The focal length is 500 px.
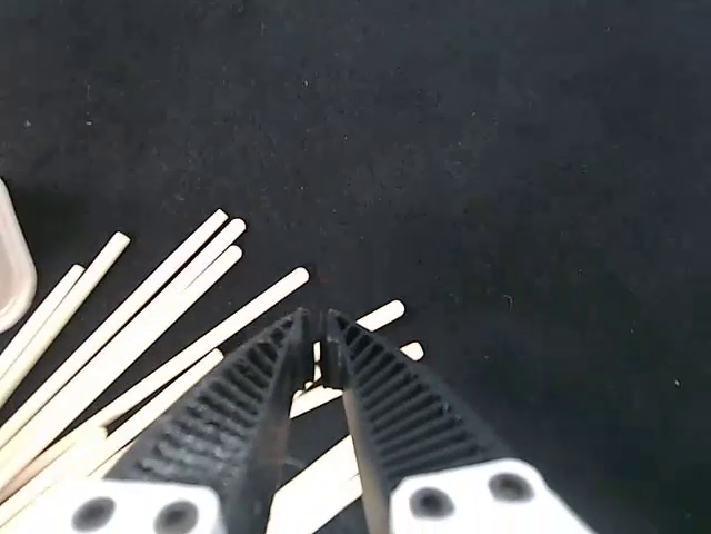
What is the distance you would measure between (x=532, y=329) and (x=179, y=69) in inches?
6.71

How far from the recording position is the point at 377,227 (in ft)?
0.602

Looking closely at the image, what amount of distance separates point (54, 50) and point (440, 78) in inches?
6.51

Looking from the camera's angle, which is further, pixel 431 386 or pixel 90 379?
pixel 90 379

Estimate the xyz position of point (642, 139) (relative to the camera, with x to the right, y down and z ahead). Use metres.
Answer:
(0.103, -0.043, 0.179)

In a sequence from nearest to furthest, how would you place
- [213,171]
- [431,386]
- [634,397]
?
[431,386] < [634,397] < [213,171]

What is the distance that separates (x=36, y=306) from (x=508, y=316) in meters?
0.175

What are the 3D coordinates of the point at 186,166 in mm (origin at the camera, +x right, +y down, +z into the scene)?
(-64, -37, 198)

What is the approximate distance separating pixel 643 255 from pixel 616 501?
79mm

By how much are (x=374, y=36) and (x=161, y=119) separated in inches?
3.61

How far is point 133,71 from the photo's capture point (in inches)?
8.30

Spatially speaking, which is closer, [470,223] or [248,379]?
[248,379]

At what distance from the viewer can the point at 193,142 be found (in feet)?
0.657

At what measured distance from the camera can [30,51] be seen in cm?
22.0

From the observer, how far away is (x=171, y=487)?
7.8 cm

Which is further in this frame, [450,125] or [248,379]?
[450,125]

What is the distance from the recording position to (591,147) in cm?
18.1

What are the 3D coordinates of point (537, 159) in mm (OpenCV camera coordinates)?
(67, -37, 182)

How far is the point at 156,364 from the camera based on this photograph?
18.2cm

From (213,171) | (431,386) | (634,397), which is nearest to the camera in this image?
(431,386)

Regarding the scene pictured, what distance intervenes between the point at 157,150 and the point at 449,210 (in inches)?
4.62

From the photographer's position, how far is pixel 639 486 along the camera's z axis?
0.156m

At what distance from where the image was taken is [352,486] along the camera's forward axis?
164mm
